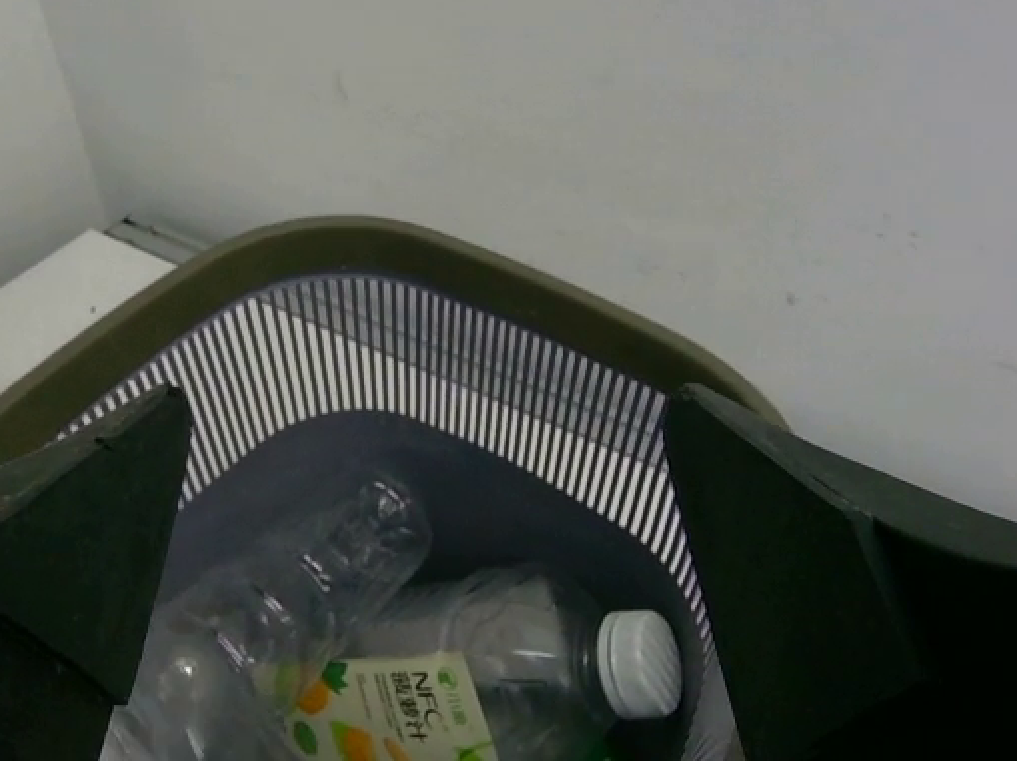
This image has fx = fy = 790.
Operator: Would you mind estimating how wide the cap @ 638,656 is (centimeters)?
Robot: 3.1 cm.
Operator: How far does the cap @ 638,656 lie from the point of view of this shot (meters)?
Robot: 0.308 m.
